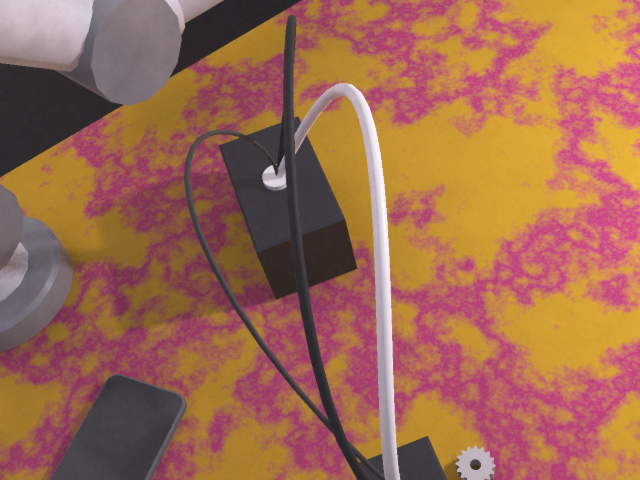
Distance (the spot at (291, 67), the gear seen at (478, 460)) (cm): 33.3
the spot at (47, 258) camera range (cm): 71.7
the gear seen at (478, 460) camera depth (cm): 57.0
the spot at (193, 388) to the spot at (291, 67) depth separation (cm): 27.1
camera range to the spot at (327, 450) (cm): 60.5
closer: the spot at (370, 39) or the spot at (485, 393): spot at (485, 393)
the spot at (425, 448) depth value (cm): 47.8
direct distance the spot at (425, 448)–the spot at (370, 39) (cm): 51.8
